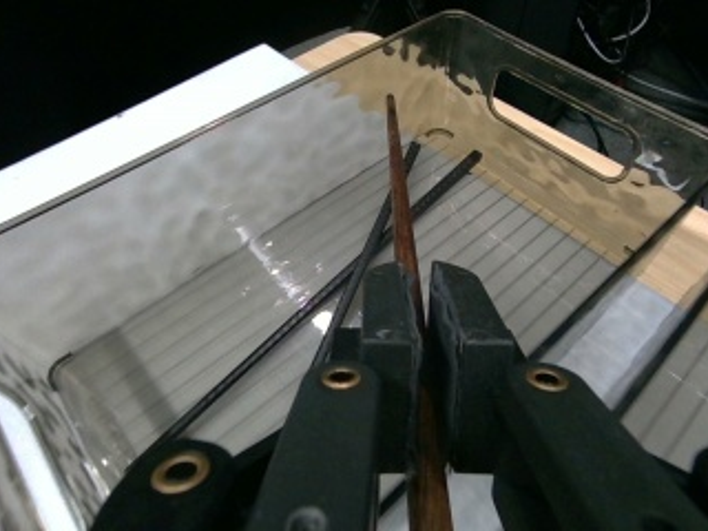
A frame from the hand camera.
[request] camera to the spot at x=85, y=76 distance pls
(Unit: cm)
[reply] 41.2
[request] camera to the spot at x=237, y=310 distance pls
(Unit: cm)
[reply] 23.2
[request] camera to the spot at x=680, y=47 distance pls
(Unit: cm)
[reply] 124.5
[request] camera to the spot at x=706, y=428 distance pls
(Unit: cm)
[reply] 19.0
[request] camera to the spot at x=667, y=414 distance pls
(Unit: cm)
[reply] 19.4
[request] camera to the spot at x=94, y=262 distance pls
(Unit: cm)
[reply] 20.2
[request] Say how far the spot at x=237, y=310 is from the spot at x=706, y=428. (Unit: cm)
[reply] 20.8
